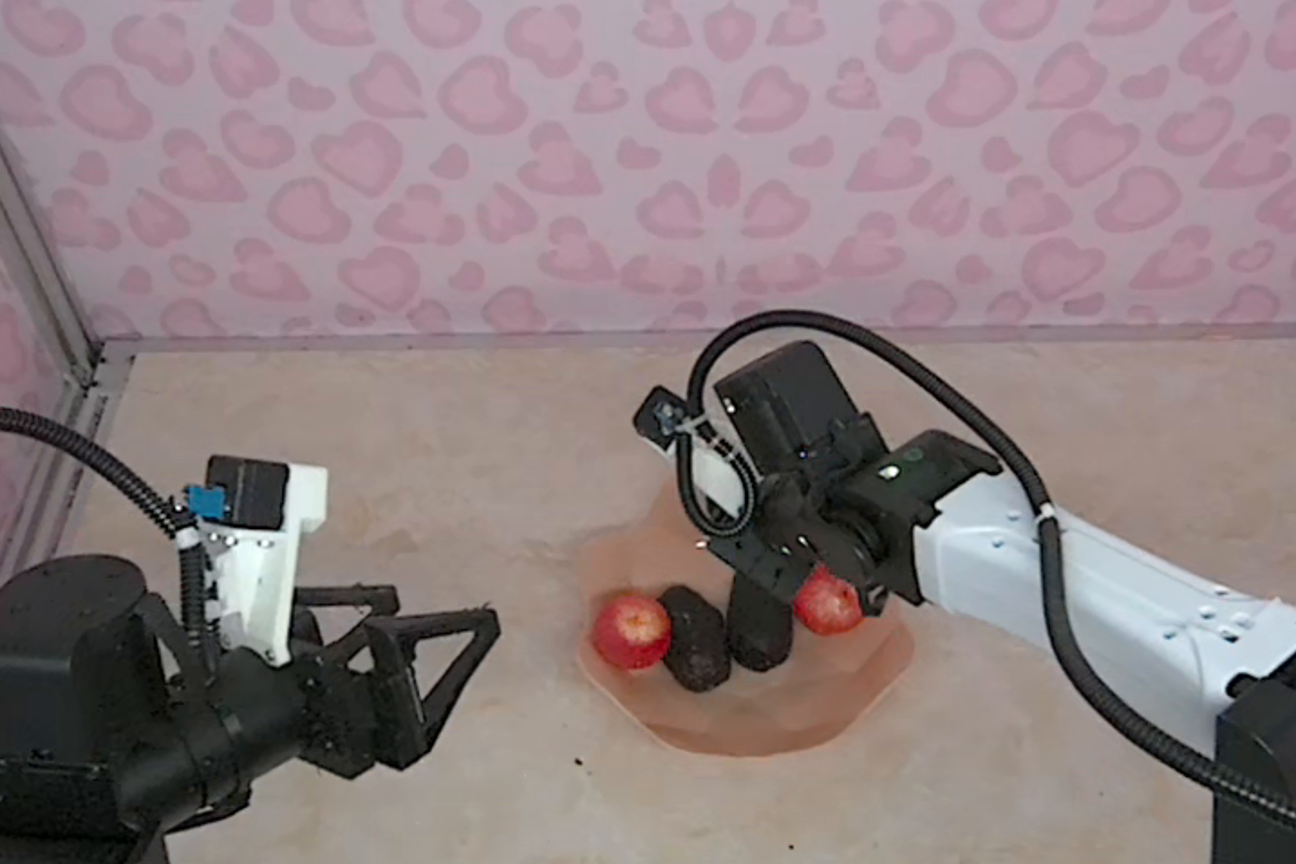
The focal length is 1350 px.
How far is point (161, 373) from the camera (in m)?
1.229
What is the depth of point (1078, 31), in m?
1.036
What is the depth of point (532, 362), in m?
1.235
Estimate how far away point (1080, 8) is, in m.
1.021
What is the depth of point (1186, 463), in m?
1.151
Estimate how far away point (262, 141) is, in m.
1.105
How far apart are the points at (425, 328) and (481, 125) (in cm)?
23.1
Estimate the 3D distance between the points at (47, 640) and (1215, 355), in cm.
104.1
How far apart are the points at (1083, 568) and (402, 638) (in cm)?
30.5
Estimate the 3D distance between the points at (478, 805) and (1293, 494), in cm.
71.4
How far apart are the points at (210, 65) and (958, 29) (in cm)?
58.1
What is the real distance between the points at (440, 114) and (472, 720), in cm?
48.0
